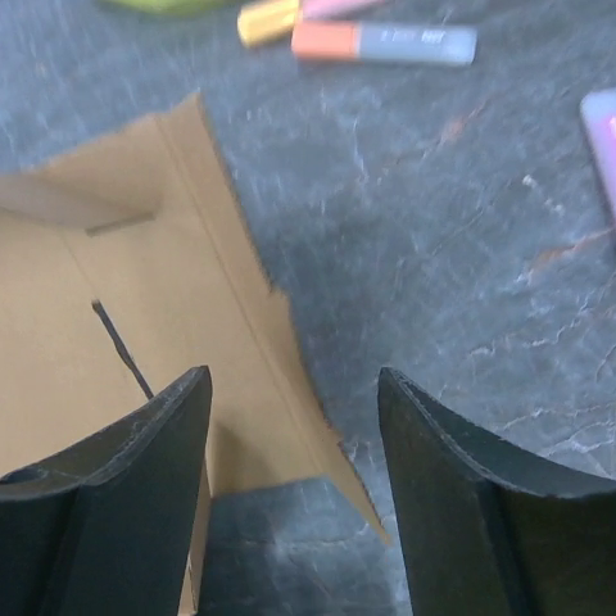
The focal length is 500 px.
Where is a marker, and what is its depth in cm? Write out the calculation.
Position in the image: (316, 39)
Endpoints: (291, 39), (475, 46)
Size in pixels = √((475 - 291)² + (46 - 39)²) = 184 px
Actual size ≈ 11.8 cm
Depth = focal length · actual size / size in pixels = 500 · 11.8 / 184 = 32.1 cm
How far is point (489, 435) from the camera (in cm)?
9.4
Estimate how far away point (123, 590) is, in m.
0.08
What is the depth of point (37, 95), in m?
0.37
